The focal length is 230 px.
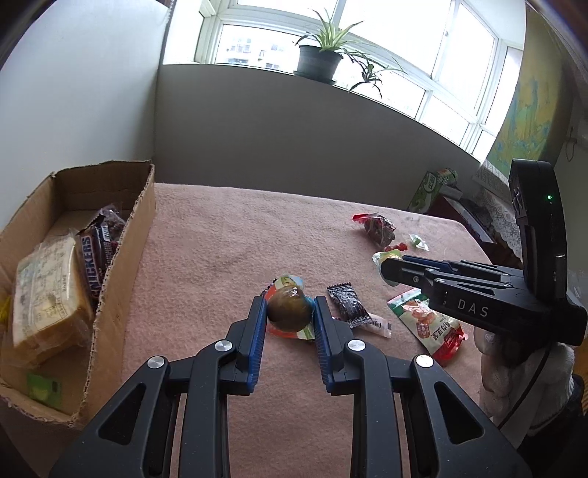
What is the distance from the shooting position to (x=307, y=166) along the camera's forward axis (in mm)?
784

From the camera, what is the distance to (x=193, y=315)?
0.542 feet

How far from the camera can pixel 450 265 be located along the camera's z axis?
16.2 centimetres

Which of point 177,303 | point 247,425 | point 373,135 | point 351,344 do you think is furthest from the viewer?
point 373,135

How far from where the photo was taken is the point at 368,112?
0.667 m

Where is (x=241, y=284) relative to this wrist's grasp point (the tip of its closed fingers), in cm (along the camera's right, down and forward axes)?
(-4.4, 0.2, 7.1)

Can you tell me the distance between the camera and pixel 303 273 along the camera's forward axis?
0.758ft

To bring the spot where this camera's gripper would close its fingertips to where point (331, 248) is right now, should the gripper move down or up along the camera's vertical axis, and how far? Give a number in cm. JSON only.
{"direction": "up", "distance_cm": 3.0}

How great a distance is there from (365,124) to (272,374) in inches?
31.96

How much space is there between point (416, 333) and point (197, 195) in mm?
315

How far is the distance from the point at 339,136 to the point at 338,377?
796mm

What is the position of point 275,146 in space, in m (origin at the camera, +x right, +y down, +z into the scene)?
(-0.049, -0.328, 0.715)

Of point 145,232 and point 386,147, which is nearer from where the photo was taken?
point 145,232

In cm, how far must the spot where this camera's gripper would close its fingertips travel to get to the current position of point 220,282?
9.2

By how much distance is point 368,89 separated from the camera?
1.241 metres

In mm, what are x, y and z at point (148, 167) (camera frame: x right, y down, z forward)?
(-159, -86, 209)

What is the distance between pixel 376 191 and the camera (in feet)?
2.982

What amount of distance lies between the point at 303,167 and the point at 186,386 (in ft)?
2.624

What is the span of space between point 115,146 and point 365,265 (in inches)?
22.20

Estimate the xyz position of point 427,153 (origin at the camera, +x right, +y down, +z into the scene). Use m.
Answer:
(0.610, -0.398, 0.806)

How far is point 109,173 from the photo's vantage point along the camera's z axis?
197 mm

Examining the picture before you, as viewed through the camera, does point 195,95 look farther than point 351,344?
Yes

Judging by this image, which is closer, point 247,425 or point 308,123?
point 247,425

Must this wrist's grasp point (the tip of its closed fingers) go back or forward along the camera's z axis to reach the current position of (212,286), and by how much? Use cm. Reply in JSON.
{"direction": "forward", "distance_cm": 6.0}

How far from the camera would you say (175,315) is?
0.159 m

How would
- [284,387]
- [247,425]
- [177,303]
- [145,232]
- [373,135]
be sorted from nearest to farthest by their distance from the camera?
[247,425] → [284,387] → [177,303] → [145,232] → [373,135]

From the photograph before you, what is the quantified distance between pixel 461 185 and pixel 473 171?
0.120 metres
